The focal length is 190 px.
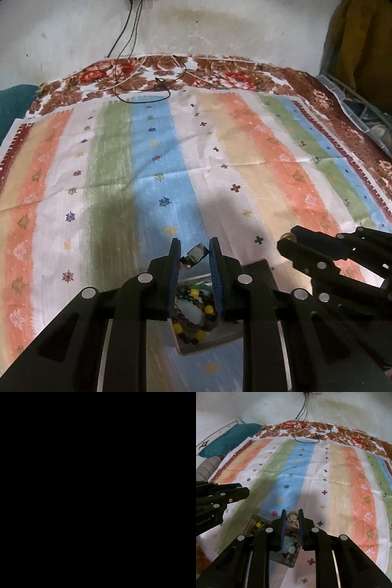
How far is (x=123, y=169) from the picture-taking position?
14.65 inches

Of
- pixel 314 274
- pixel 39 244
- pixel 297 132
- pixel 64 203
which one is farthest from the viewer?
pixel 297 132

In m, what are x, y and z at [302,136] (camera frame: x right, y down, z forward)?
(0.374, -0.210, 0.550)

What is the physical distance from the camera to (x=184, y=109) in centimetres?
52.9

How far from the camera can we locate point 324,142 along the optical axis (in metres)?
0.560

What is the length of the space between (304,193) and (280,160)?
0.107 meters

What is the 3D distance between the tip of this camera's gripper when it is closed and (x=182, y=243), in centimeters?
17.1

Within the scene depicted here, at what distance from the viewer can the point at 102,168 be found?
0.368 m

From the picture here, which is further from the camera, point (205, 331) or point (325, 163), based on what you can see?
point (325, 163)

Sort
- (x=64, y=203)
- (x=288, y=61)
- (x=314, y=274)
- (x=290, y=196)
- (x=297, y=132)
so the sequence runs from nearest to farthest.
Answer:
(x=314, y=274)
(x=64, y=203)
(x=290, y=196)
(x=297, y=132)
(x=288, y=61)

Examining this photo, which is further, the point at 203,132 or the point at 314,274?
the point at 203,132

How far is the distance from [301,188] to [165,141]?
35.2 centimetres

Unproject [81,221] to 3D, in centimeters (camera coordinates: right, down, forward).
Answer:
(-20.8, 4.6, 28.8)

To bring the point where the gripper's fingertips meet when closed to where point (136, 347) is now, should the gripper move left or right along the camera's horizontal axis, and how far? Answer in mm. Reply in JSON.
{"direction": "left", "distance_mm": 17}

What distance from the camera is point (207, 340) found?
0.202m

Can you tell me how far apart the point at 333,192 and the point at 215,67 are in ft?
2.382

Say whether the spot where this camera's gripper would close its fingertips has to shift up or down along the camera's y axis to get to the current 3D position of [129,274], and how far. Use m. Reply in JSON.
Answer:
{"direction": "down", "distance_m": 0.080}

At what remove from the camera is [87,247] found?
10.35 inches

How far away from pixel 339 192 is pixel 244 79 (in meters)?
0.648

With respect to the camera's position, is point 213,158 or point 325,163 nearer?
point 213,158

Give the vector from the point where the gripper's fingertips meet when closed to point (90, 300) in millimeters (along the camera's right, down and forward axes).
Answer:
(-42, 5, -73)

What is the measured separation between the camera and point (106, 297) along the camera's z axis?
0.066 meters

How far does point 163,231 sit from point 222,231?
0.099 metres

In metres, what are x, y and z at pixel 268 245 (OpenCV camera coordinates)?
(0.127, 0.086, 0.302)

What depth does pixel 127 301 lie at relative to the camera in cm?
6.1

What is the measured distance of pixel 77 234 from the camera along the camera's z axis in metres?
0.272

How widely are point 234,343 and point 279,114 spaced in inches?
28.17
